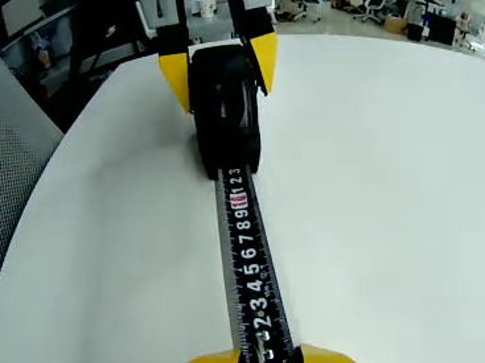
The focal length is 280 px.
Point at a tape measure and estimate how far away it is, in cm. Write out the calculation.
Location: (255, 302)
Edges: (226, 275), (272, 263)
Span in the image = sqrt((272 - 226)**2 + (275 - 263)**2) = 48 px
Real span ~ 2.5 cm
Depth = focal length * real span / span in the image = 280 * 2.5 / 48 = 14.6 cm
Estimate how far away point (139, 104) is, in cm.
30.7
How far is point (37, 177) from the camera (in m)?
0.254
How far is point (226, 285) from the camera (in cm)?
14.8
